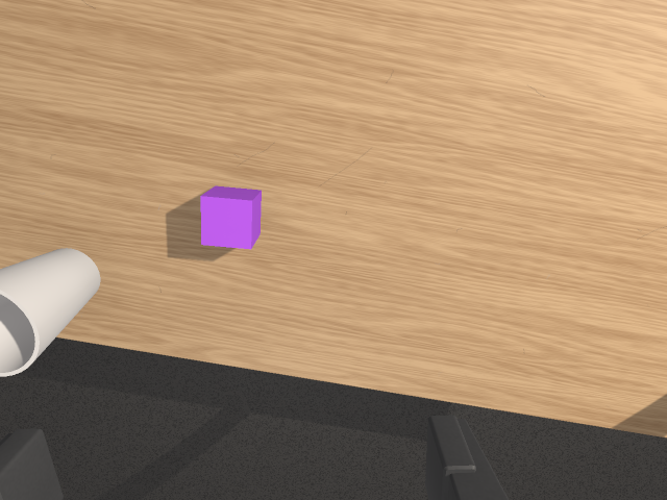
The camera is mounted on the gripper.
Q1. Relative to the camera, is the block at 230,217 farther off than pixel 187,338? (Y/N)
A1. N.

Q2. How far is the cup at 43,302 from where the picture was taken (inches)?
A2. 12.2 inches.

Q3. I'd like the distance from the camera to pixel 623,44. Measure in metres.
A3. 0.322 metres.

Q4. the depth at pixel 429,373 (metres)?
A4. 0.423 metres.

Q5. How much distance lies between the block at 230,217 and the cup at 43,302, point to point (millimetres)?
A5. 146 millimetres.

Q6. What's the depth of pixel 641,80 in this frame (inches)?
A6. 13.0 inches.

